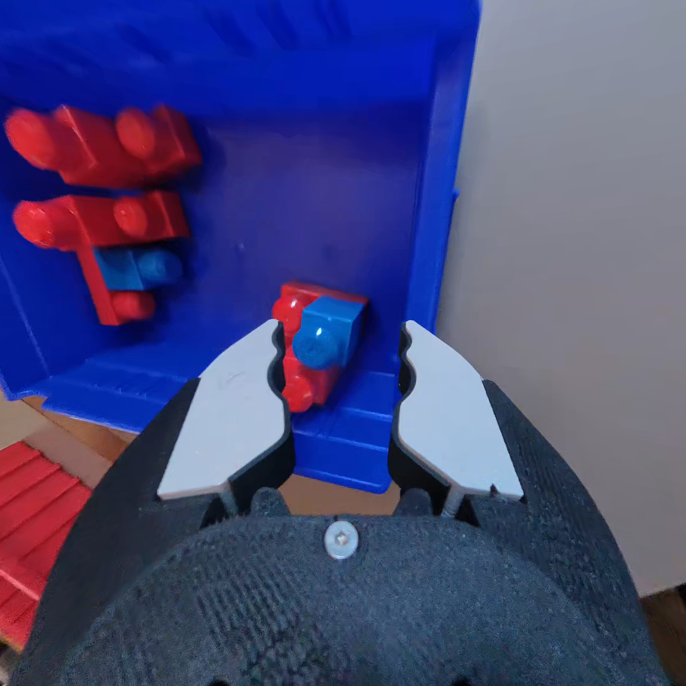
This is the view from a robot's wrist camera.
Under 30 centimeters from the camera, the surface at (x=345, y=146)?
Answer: yes
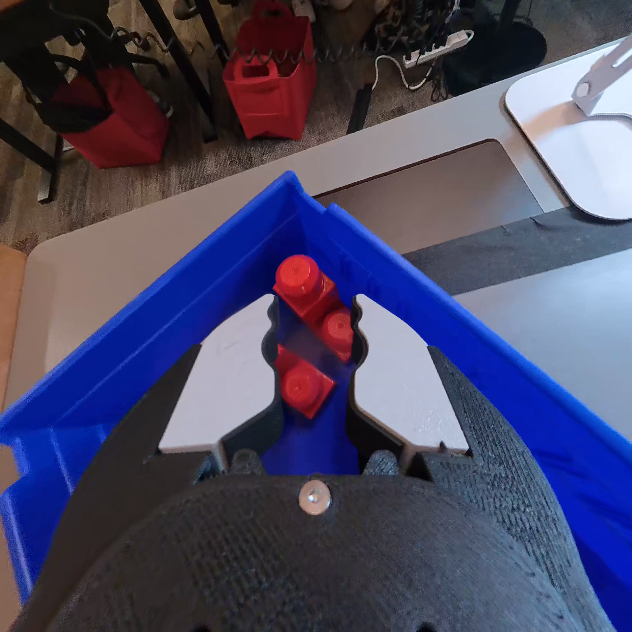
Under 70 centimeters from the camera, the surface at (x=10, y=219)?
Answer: no
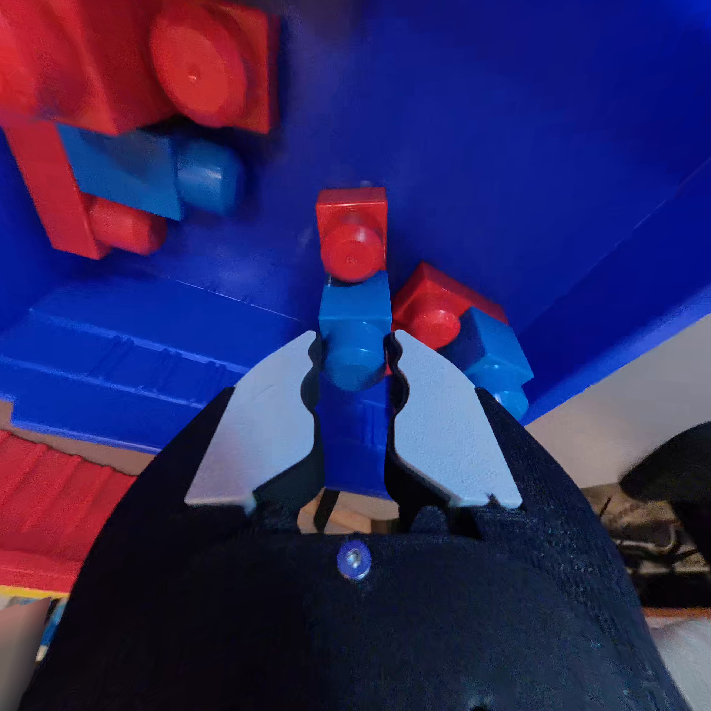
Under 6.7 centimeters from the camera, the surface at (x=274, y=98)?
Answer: no
